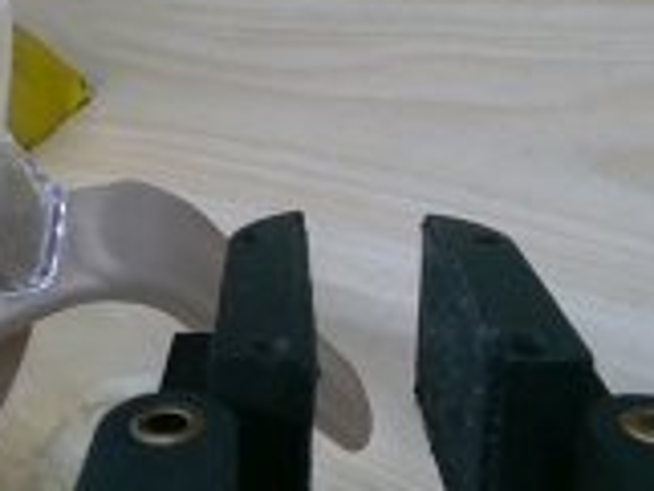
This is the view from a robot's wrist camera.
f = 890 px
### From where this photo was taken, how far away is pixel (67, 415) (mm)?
216

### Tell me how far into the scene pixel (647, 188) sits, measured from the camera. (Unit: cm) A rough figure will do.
19

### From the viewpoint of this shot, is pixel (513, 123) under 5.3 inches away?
No.

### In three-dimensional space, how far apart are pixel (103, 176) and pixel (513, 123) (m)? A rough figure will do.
0.13

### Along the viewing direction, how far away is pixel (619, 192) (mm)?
193

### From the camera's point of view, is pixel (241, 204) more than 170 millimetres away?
Yes.

